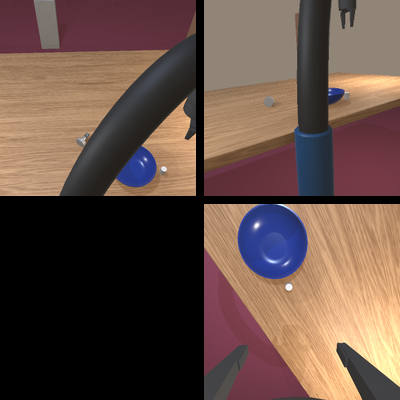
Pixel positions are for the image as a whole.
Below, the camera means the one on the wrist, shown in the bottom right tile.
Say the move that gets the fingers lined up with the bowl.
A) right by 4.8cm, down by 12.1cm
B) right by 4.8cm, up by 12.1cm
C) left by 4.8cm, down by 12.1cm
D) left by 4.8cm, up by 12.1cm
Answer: D) left by 4.8cm, up by 12.1cm
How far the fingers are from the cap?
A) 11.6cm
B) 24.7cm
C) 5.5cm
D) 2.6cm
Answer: B) 24.7cm
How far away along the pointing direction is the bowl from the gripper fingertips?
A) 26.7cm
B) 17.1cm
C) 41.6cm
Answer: A) 26.7cm
